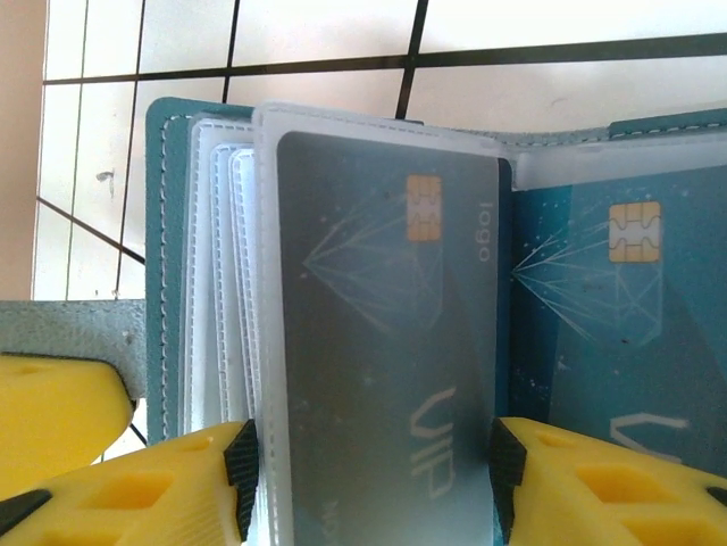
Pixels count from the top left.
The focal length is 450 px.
What's the depth of the card holder at (170, 262) in this frame, in metres? 0.086 m
Can you tell if point (82, 224) is closer to the camera than point (414, 399)? no
What's the depth to the grey-blue credit card at (386, 330), in metres? 0.078 m
Any idea how far the card holder at (170, 262) is from the grey-blue credit card at (386, 330), in metres? 0.044 m
